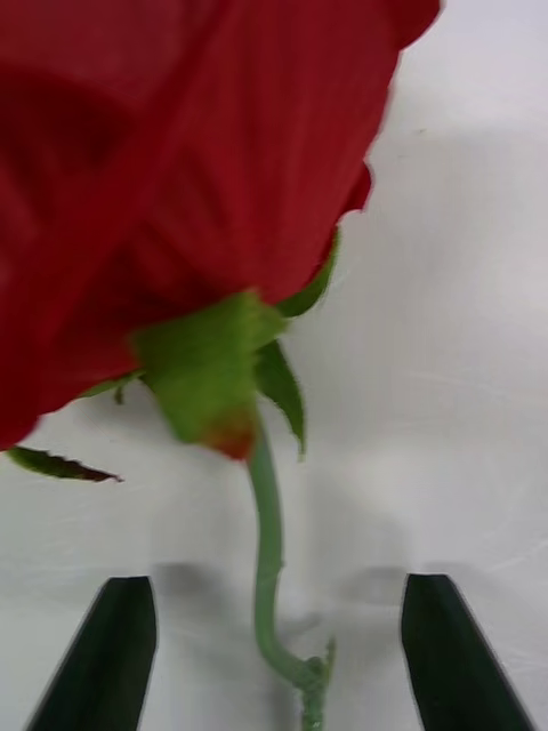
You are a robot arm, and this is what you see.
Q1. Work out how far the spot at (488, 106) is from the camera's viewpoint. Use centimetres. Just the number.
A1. 9.1

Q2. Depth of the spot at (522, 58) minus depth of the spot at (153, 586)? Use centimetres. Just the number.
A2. -2.1

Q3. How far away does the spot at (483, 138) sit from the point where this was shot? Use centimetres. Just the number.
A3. 9.2

